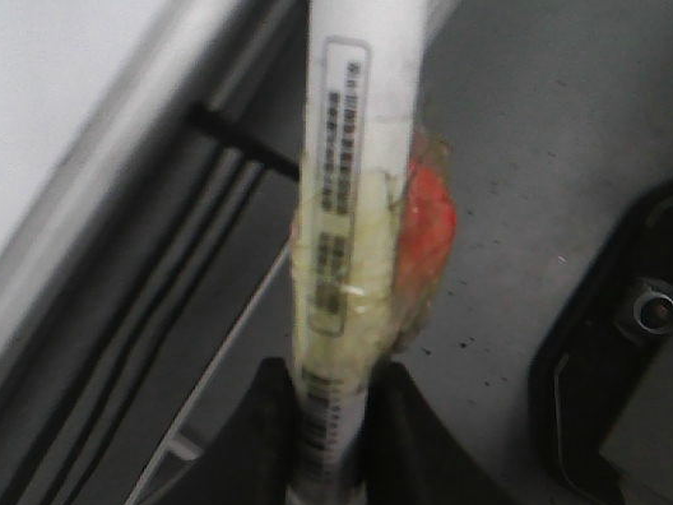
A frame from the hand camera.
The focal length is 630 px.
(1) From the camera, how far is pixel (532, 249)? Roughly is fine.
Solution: About 97 cm.
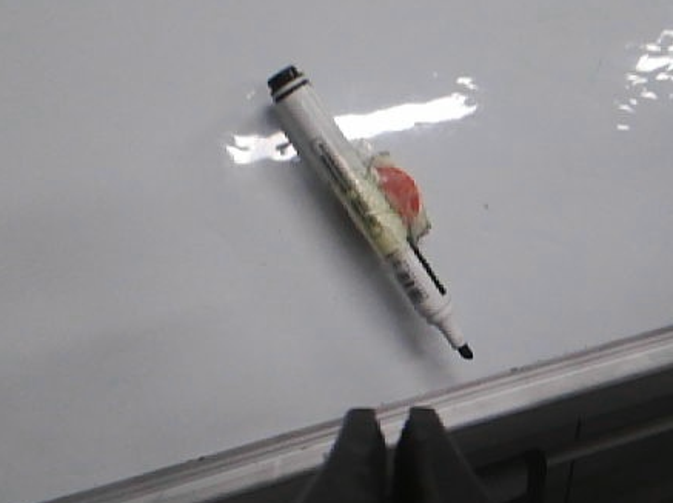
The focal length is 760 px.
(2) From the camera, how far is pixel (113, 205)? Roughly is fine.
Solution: About 29 cm.
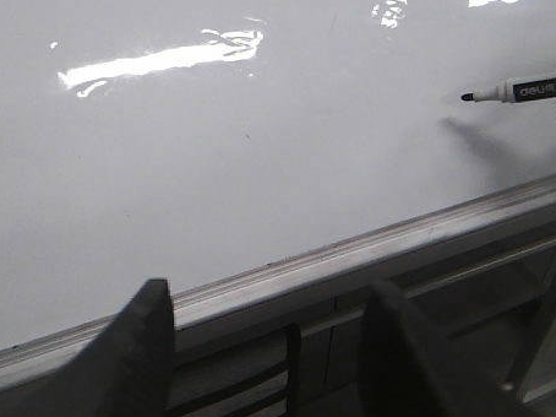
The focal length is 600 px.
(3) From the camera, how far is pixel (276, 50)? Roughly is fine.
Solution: About 33 cm.
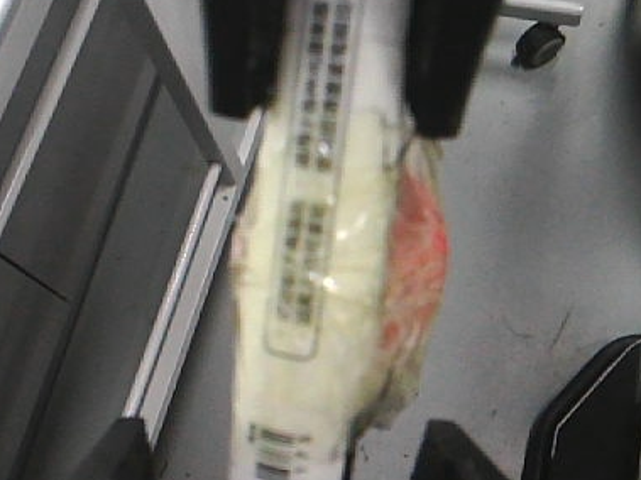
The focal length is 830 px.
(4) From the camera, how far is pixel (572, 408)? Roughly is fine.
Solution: About 92 cm.
